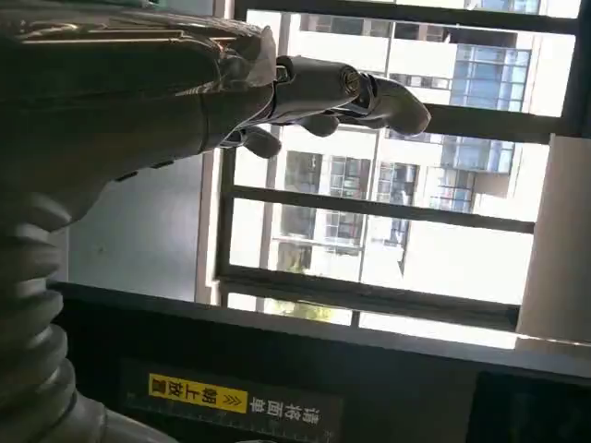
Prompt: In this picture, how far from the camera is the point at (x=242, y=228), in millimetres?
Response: I'd say 2213 millimetres.

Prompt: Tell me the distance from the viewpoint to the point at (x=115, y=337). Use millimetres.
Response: Roughly 365 millimetres from the viewpoint.

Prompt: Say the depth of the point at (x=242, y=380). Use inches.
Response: The point at (x=242, y=380) sits about 13.3 inches away.

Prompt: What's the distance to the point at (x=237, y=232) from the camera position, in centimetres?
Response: The depth is 222.2 centimetres.

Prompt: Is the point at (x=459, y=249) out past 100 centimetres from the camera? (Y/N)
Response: Y

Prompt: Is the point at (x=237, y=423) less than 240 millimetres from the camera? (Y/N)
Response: N

